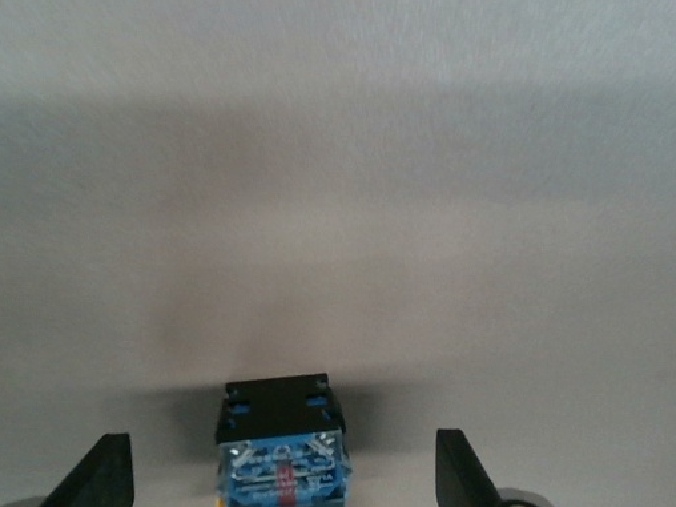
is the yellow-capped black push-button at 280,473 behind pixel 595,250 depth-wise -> Nope.
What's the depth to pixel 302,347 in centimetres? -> 15.9 centimeters.
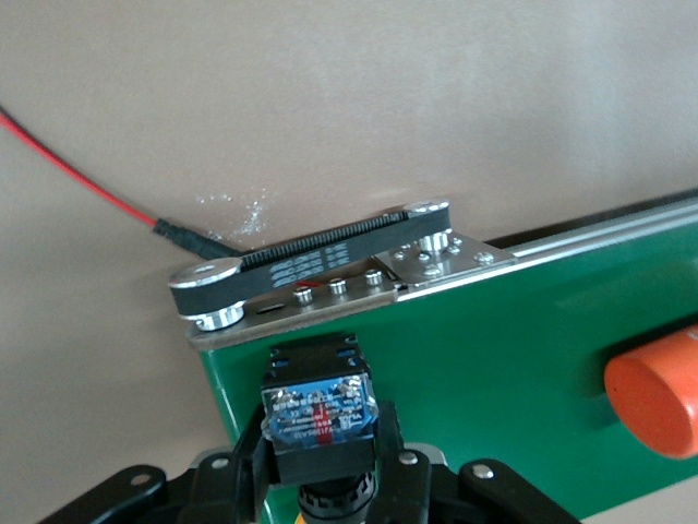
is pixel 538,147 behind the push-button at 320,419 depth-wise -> Yep.
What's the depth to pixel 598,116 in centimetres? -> 24.1 centimeters.
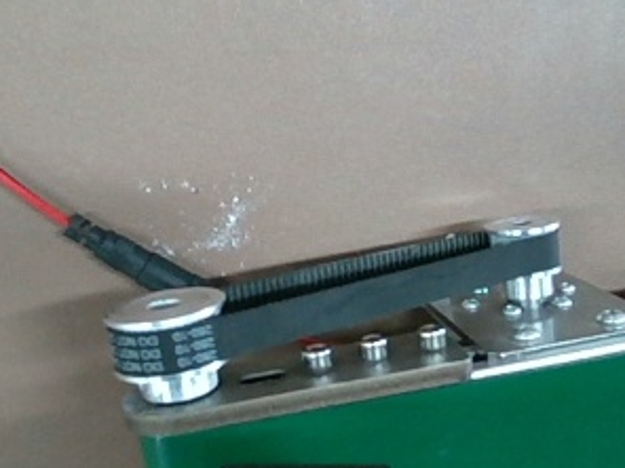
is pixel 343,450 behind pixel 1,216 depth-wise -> Nope.
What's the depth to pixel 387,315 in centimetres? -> 21.8 centimeters.
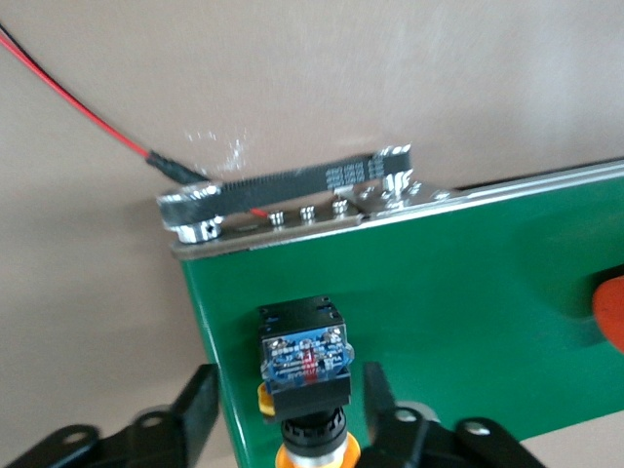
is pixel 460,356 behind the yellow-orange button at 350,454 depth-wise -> Yep.
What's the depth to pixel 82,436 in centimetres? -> 10.3 centimeters.
